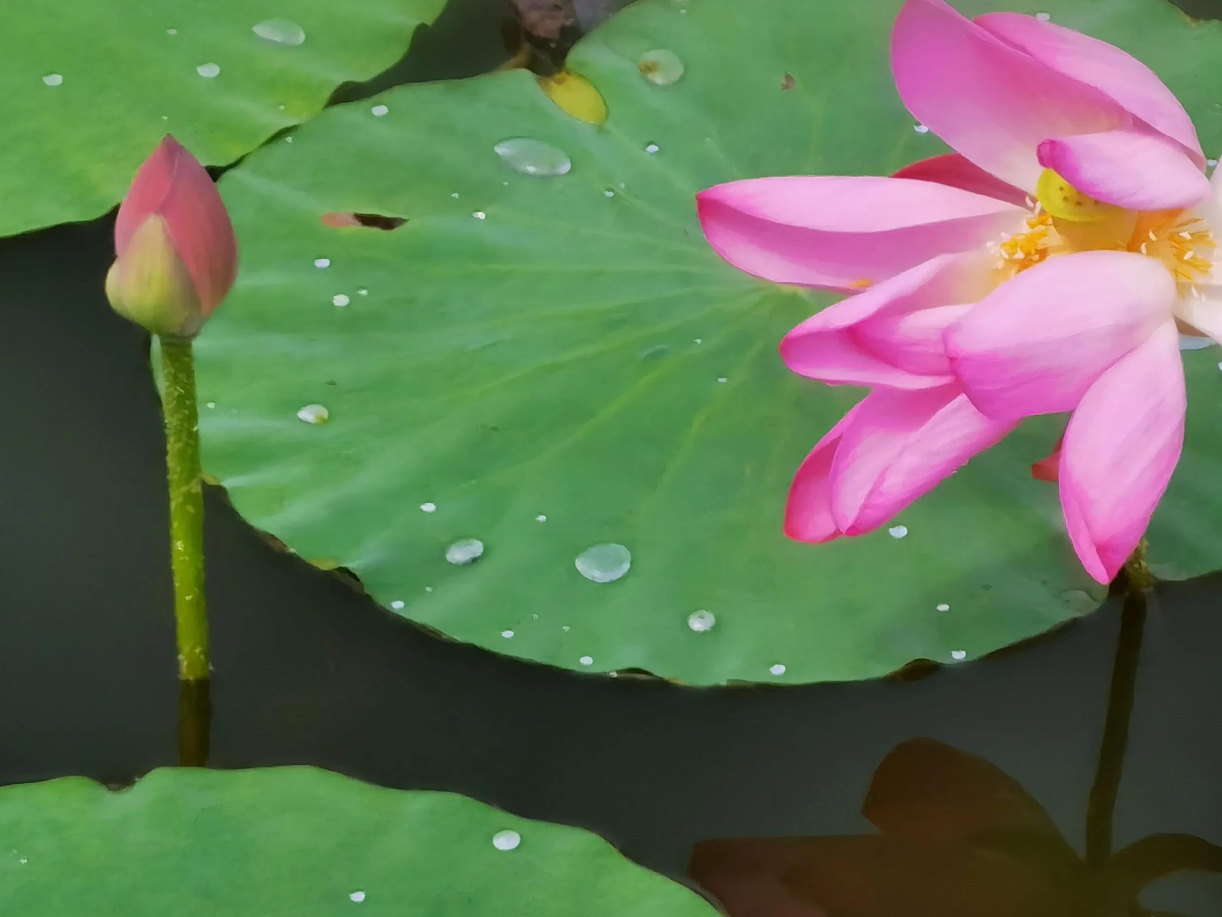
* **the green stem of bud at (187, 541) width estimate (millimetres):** 7
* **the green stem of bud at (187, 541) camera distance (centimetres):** 66
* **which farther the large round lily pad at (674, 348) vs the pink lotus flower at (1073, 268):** large round lily pad
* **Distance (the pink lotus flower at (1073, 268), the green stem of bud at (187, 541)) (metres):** 0.24
